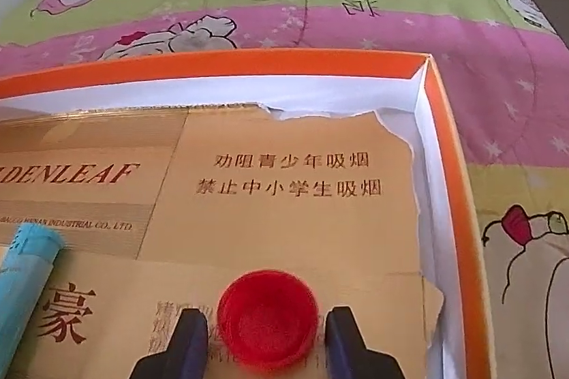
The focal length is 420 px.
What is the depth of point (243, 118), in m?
0.190
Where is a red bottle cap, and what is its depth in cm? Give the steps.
Position in the image: (268, 315)
Endpoints: (217, 311), (316, 327)
Size in the image = √((316 − 217)² + (327 − 311)²) = 100 px
Actual size ≈ 3.0 cm
Depth = focal length × actual size / size in the image = 420 × 3.0 / 100 = 12.6 cm
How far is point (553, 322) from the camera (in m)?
0.125
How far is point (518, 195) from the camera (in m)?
0.157
